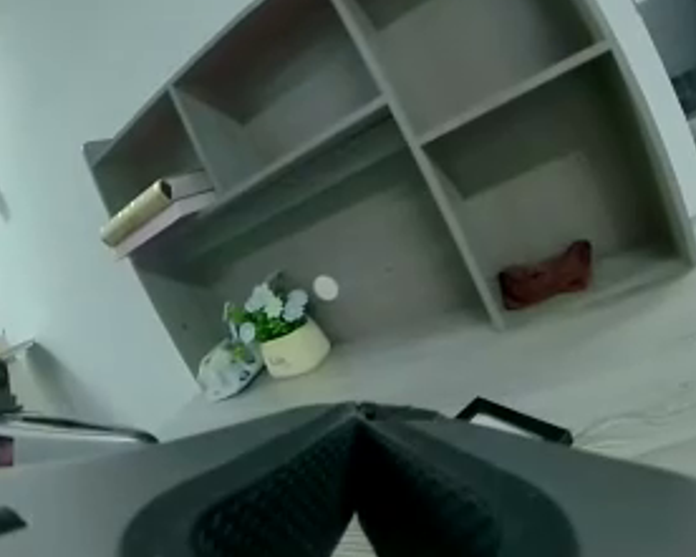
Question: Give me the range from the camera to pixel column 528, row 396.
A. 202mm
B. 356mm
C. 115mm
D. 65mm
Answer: B

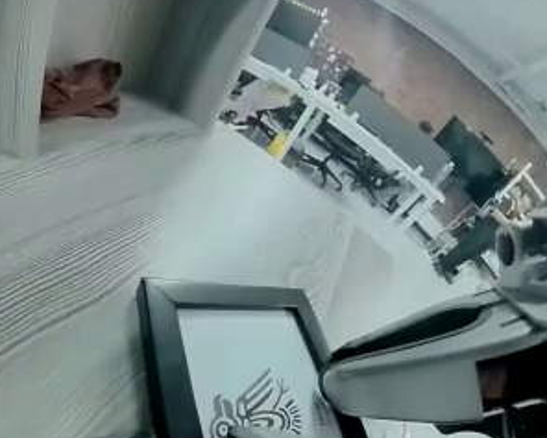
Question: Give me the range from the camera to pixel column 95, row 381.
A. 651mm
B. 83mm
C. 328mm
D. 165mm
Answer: B

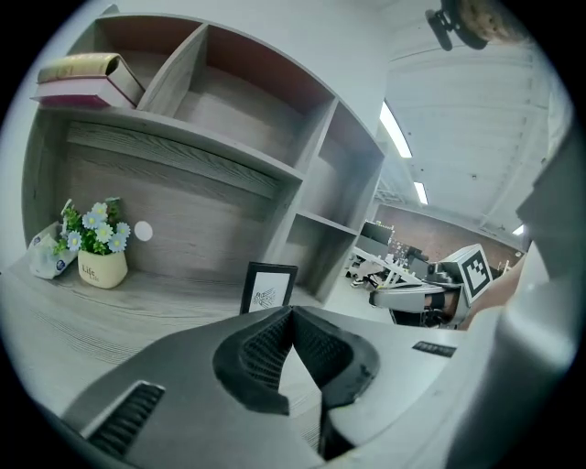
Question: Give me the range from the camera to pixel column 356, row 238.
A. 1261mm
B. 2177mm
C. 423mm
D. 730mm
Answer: C

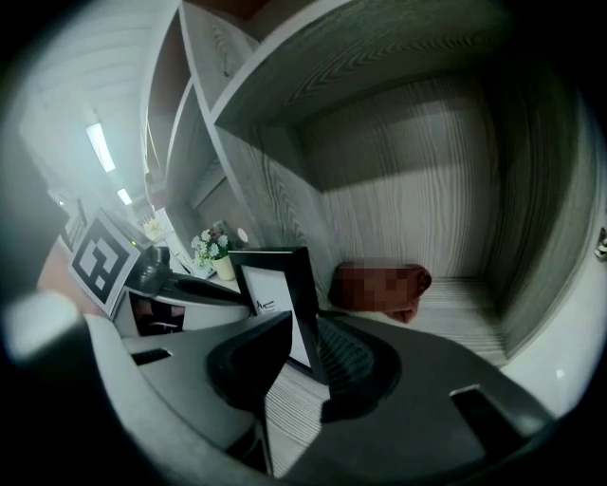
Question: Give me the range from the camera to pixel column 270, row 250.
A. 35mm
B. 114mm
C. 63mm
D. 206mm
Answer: B

